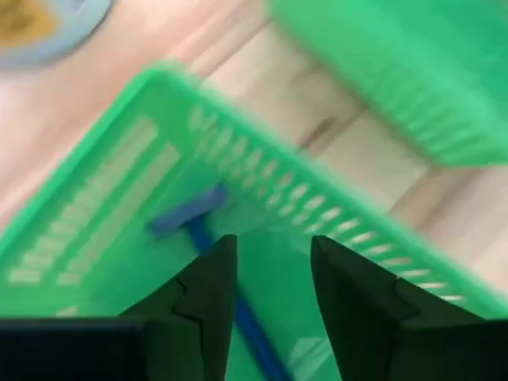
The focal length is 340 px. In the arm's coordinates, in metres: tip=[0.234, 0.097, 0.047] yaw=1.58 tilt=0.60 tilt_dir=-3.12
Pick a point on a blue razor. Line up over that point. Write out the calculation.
Blue razor: pixel (187, 218)
Going straight down, the gripper lands at: (268, 262)
Error right in the picture ≈ -0.037 m
Error up in the picture ≈ 0.019 m
Picture right, in the arm's axes = (cos(yaw), sin(yaw)) = (cos(1.58), sin(1.58)) = (-0.009, 1.000)
Picture up, in the arm's axes = (-sin(yaw), cos(yaw)) = (-1.000, -0.009)
Move = error right * picture right + error up * picture up = -0.037 * (-0.009, 1.000) + 0.019 * (-1.000, -0.009) = (-0.019, -0.037) m
Goal = tip + move = (0.234, 0.097) + (-0.019, -0.037) = (0.215, 0.060) m
Length of the move = sqrt((-0.019)^2 + (-0.037)^2) = 0.042 m
Lined up before the move (within 0.02 m)? 0.042 >= 0.02, so no
